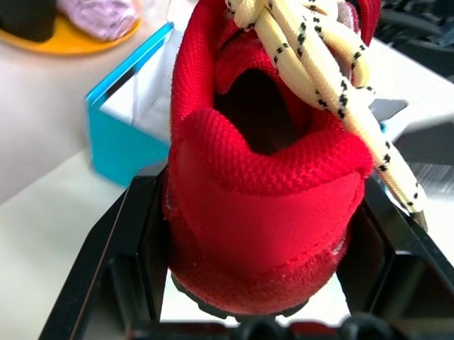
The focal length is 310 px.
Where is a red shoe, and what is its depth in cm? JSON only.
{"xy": [267, 173], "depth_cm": 5.3}
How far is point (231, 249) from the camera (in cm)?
6.0
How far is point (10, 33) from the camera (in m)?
0.337
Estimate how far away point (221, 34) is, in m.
0.081
